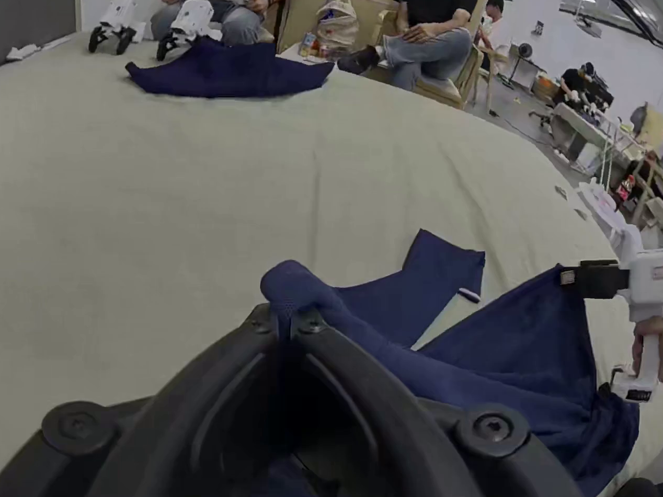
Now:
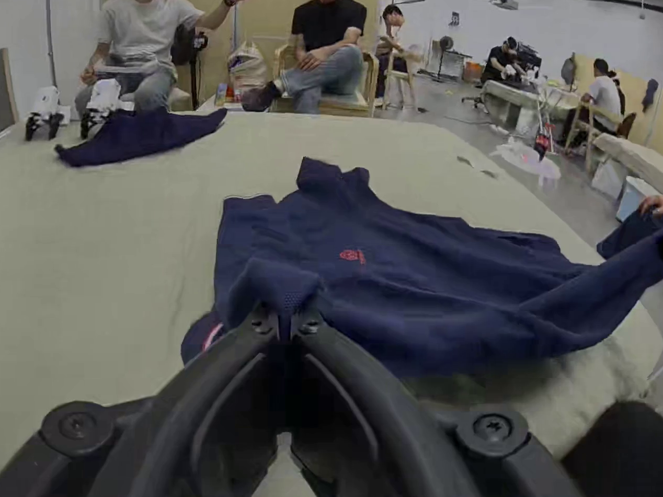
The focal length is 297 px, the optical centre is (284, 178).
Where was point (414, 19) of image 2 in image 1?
[505, 17]
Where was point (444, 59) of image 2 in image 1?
[518, 66]
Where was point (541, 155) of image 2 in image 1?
[617, 207]
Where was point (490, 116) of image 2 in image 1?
[554, 140]
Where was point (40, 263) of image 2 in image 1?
[98, 223]
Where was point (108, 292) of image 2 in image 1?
[206, 292]
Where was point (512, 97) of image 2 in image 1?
[582, 129]
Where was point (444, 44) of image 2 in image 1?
[523, 51]
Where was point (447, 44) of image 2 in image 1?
[526, 52]
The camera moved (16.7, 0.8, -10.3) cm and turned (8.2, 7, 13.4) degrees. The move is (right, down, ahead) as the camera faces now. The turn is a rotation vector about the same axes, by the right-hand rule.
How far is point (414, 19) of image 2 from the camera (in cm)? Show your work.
In image 1: (505, 17)
Lens distortion: too large to triangulate
Depth ≈ 640.4 cm
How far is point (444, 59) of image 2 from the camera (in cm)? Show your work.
In image 1: (518, 66)
Lens distortion: too large to triangulate
Depth ≈ 658.4 cm
